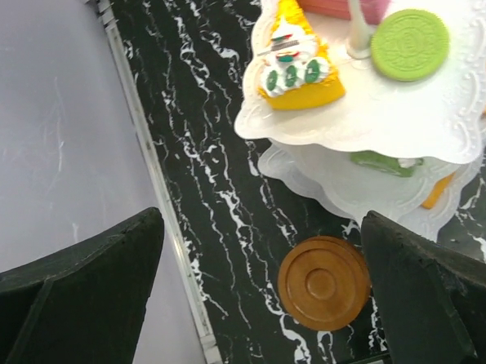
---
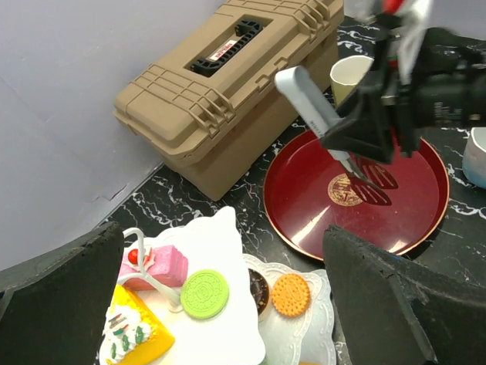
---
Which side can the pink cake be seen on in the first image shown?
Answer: right
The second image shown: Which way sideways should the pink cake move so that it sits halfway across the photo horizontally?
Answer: right
